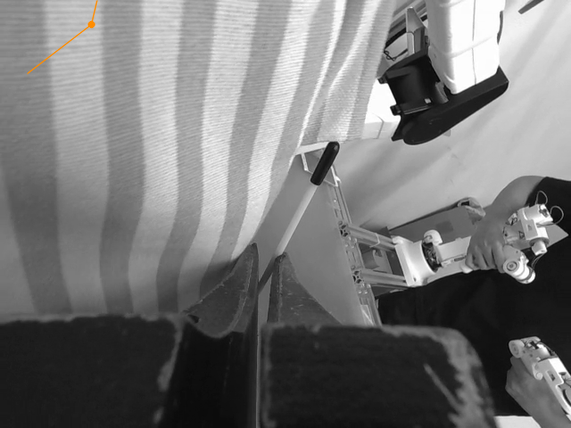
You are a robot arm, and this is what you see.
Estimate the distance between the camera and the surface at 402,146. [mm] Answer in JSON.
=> {"value_mm": 1252}
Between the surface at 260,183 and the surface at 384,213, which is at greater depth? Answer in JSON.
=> {"value": "surface at 384,213"}
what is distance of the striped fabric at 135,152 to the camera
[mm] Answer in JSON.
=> {"value_mm": 84}
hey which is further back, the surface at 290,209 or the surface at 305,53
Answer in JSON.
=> {"value": "surface at 290,209"}
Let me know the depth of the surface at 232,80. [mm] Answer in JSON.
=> {"value_mm": 89}
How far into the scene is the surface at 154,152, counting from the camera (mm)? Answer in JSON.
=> {"value_mm": 87}
